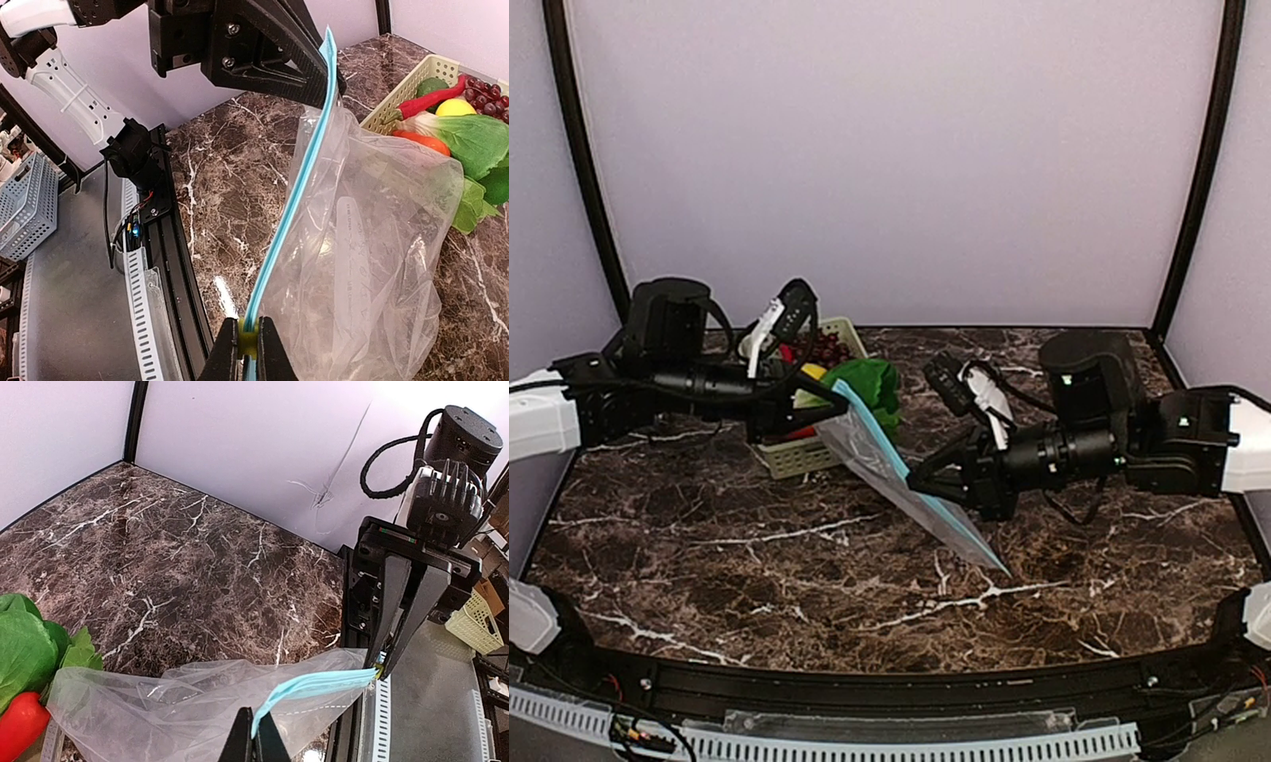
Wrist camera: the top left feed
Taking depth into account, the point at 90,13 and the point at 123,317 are forty-two centimetres apart.
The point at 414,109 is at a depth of thirty-four centimetres.
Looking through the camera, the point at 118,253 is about forty-six centimetres away.
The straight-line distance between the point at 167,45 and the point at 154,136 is fifty-six centimetres.
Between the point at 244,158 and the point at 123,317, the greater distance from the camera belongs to the point at 244,158.
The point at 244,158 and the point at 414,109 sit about thirty-one centimetres from each other.
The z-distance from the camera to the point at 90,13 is eighteen centimetres.
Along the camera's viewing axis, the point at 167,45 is thirteen centimetres out.
